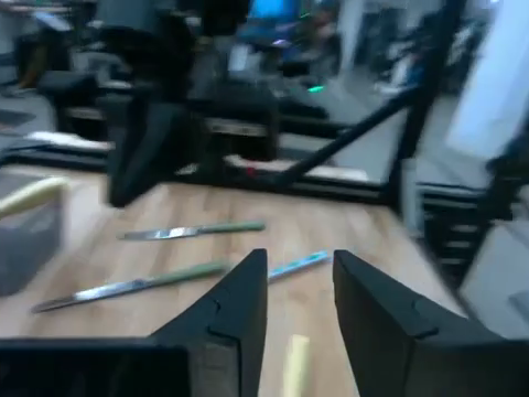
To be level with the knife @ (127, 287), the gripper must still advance 257 millimetres.
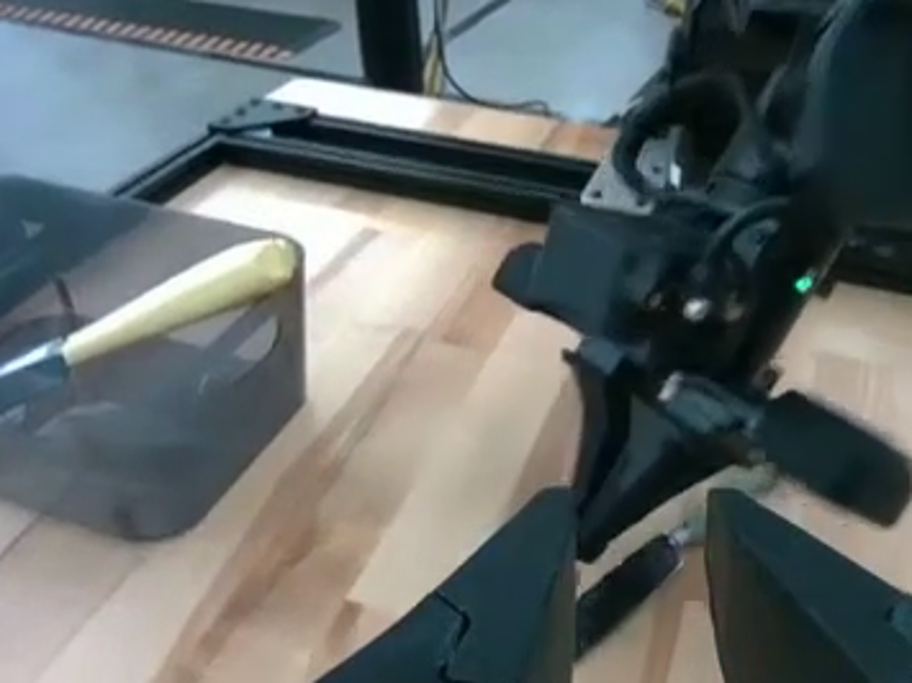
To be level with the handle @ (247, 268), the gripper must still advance 254 millimetres.
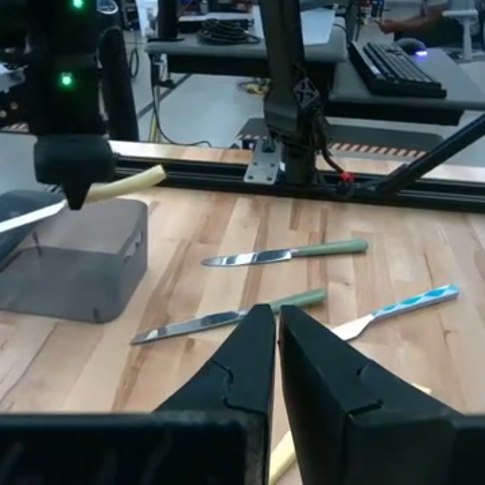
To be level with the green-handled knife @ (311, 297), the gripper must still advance 345 millimetres.
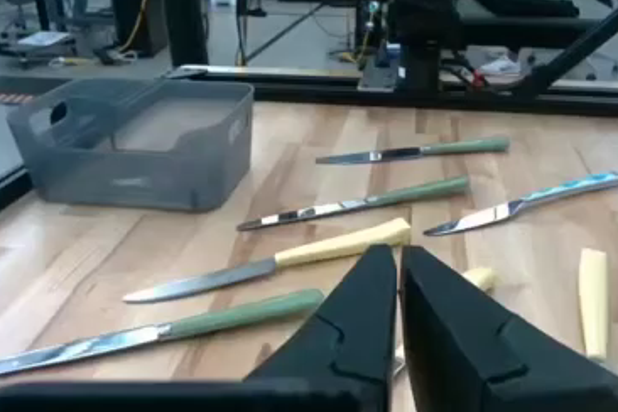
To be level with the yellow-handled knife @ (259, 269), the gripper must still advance 254 millimetres.
